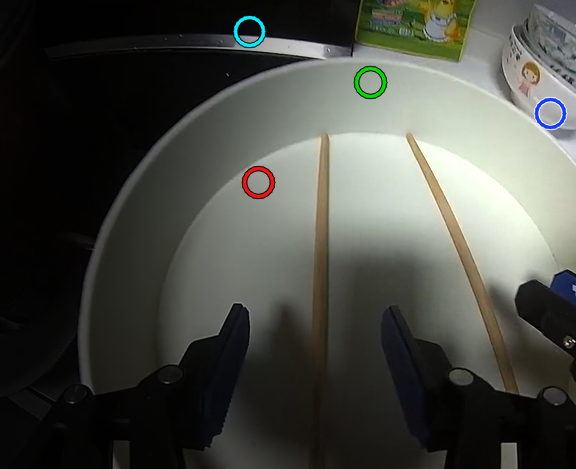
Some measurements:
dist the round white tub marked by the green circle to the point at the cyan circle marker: 180 mm
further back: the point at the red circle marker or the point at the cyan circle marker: The point at the cyan circle marker
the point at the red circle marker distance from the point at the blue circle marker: 292 mm
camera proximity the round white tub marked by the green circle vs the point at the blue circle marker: The round white tub marked by the green circle
